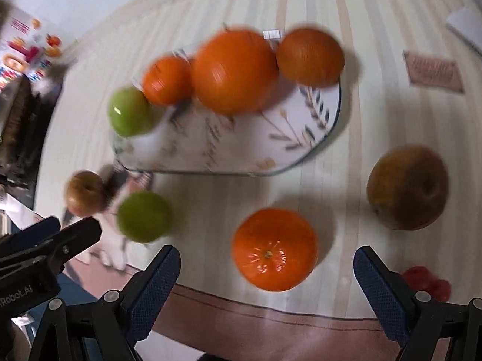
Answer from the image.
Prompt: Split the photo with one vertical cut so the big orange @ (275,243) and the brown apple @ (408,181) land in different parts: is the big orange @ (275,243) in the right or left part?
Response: Left.

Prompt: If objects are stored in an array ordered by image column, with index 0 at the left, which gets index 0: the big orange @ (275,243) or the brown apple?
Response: The big orange.

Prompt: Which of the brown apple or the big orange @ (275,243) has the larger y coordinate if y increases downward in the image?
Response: The big orange.

